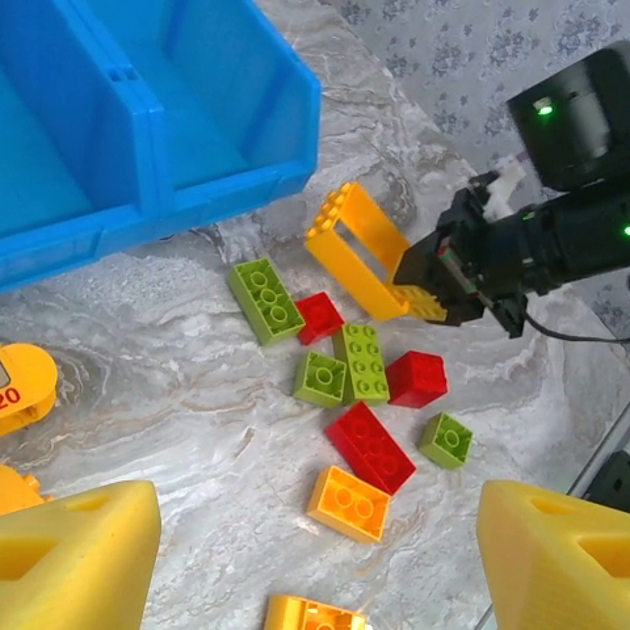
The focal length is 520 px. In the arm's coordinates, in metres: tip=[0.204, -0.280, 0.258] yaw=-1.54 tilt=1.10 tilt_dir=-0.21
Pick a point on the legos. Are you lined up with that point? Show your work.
Legos: pixel (369, 446)
Where the gripper would land, going straight down: (126, 612)
Offset right in the image ≈ 0.143 m
Offset up in the image ≈ 0.108 m
Image right, in the arm's axes = (cos(yaw), sin(yaw)) = (cos(-1.54), sin(-1.54)) = (0.031, -1.000)
Image up, in the arm's axes = (-sin(yaw), cos(yaw)) = (1.000, 0.031)
Move = offset right × image right + offset up × image up = 0.143 × (0.031, -1.000) + 0.108 × (1.000, 0.031) = (0.112, -0.140) m
New position = tip + move = (0.204, -0.280) + (0.112, -0.140) = (0.316, -0.420) m
Length of the move = √(0.112² + (-0.140)²) = 0.179 m
Lined up (within 0.02 m)? 0.179 ≥ 0.02, so no
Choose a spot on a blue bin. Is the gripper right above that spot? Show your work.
Blue bin: pixel (225, 197)
Where the gripper would land, going straight down: (126, 612)
Offset right in the image ≈ 0.010 m
Offset up in the image ≈ 0.270 m
Image right, in the arm's axes = (cos(yaw), sin(yaw)) = (cos(-1.54), sin(-1.54)) = (0.031, -1.000)
Image up, in the arm's axes = (-sin(yaw), cos(yaw)) = (1.000, 0.031)
Move = offset right × image right + offset up × image up = 0.010 × (0.031, -1.000) + 0.270 × (1.000, 0.031) = (0.270, -0.002) m
New position = tip + move = (0.204, -0.280) + (0.270, -0.002) = (0.474, -0.282) m
Length of the move = √(0.270² + (-0.002)²) = 0.270 m
Lined up (within 0.02 m)? 0.270 ≥ 0.02, so no
